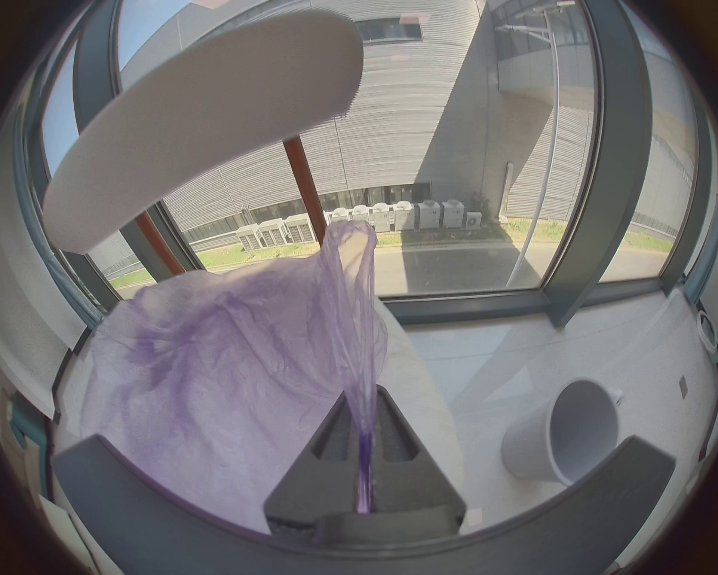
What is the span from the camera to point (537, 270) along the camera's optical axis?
0.582m

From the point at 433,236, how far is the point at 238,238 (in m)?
0.624

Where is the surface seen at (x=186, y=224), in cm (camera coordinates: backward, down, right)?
(-54.6, -23.4, -63.3)

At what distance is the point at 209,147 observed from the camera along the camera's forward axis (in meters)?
0.174

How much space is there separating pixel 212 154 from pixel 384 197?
0.389m

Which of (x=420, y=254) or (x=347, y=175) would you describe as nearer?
(x=347, y=175)

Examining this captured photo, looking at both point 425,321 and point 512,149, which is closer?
point 512,149

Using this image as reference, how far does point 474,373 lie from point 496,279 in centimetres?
34.9

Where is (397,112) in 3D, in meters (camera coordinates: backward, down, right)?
(-0.327, -0.376, 0.082)

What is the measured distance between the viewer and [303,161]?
0.262 metres

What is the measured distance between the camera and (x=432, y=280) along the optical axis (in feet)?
2.160

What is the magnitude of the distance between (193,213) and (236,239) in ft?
0.608

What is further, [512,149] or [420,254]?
[420,254]

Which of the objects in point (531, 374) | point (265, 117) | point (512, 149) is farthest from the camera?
point (531, 374)

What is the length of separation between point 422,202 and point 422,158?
11.3 centimetres

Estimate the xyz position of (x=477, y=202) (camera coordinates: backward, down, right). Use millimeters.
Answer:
(-454, -231, 320)

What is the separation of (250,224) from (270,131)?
1.397ft

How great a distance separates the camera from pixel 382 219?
516 millimetres

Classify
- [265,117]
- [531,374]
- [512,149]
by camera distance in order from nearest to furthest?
[265,117]
[512,149]
[531,374]

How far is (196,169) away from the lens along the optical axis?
0.643 feet

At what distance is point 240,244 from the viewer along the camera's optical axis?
23.35 inches

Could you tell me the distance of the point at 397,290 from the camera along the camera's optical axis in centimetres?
70.0

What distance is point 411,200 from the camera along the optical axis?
1.545 ft
